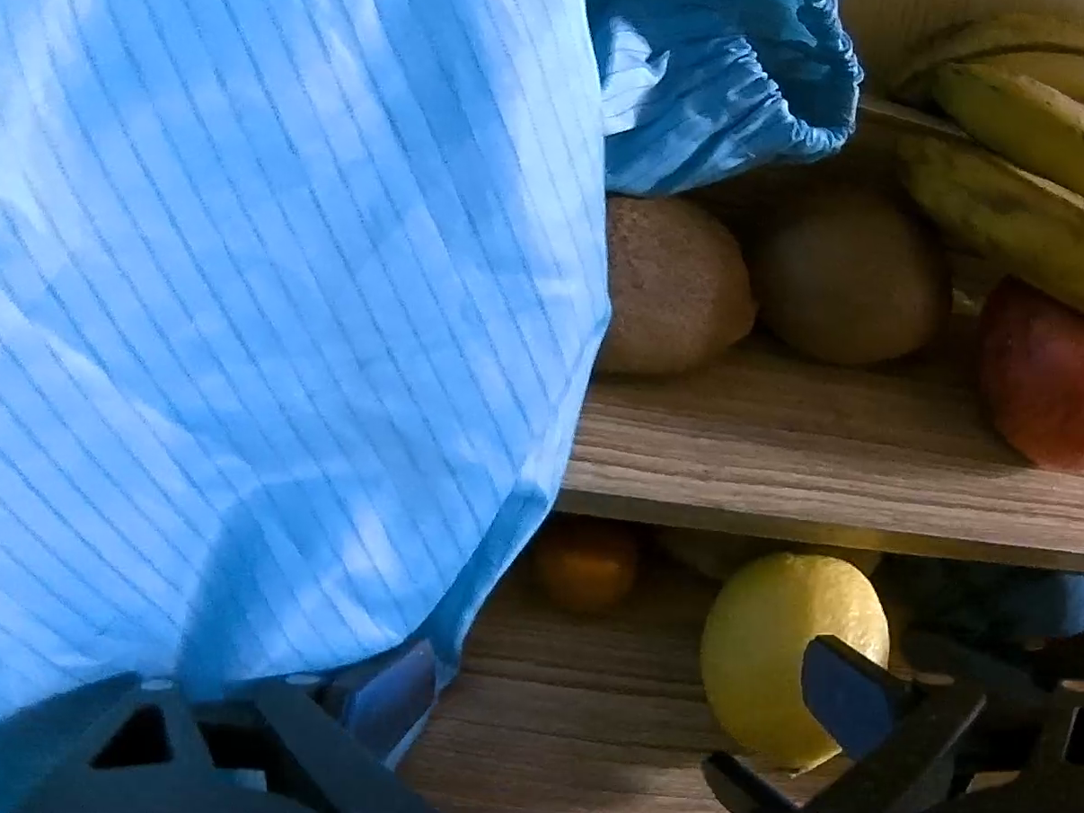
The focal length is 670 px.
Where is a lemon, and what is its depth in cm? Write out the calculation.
Location: (763, 619)
Opposite edges: (737, 741), (841, 560)
Apparent size = √((841 - 737)² + (741 - 560)²) = 209 px
True size ≈ 5.7 cm
Depth = focal length · true size / apparent size = 670 · 5.7 / 209 = 18.3 cm
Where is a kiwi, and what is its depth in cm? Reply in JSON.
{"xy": [853, 274], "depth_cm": 16.5}
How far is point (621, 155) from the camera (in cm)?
13.7
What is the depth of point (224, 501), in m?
0.089
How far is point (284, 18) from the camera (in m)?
0.066
